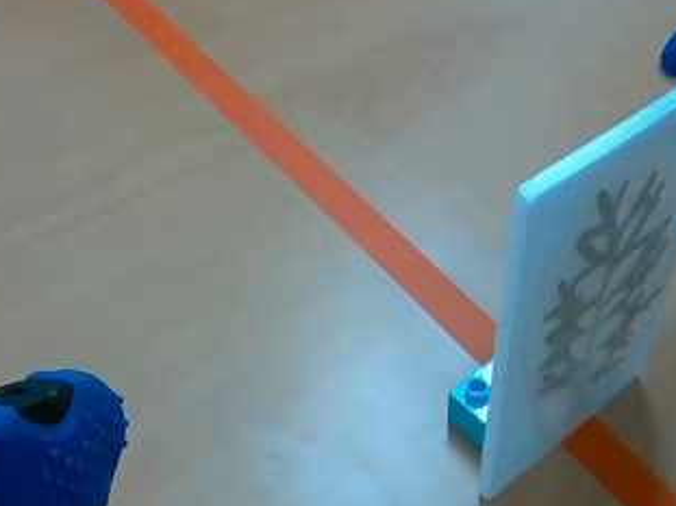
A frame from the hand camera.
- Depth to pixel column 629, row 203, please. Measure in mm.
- 240 millimetres
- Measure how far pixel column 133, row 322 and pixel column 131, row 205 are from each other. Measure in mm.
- 69 millimetres
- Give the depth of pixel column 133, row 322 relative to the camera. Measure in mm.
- 369 millimetres
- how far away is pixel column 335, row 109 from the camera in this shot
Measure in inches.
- 18 inches
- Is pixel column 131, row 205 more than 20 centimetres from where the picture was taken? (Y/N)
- Y
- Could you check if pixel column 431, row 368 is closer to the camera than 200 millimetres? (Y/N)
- N
